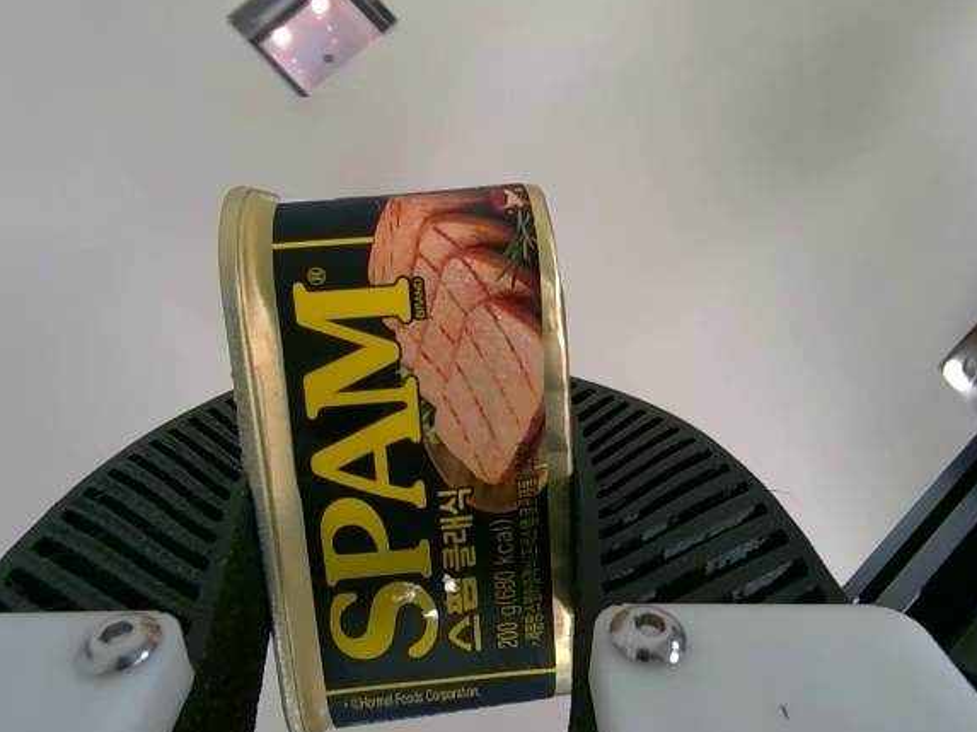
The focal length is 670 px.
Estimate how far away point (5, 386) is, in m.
0.283
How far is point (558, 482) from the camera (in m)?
0.098
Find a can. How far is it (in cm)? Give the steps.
Location: (398, 333)
Endpoints: (379, 199), (447, 709)
Size in the image = √((447 − 379)² + (709 − 199)²) = 515 px
Actual size ≈ 7.7 cm
Depth = focal length × actual size ÷ size in the image = 670 × 7.7 ÷ 515 = 10.0 cm
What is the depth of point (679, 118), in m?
0.331
